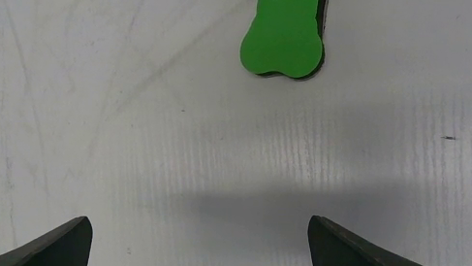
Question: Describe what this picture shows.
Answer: A green object with a rounded, lobed end lies on a scuffed pale grey surface, partly cut off by the top of the view, with two dark gripper tips at the bottom corners.

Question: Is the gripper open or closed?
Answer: Open.

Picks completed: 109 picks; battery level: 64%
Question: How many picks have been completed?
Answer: 109 picks.

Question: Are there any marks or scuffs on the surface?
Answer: Yes, several faint ones.

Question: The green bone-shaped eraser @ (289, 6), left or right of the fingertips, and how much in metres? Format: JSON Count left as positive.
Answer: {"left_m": -0.044}

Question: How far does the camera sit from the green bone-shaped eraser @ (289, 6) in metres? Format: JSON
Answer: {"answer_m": 0.184}

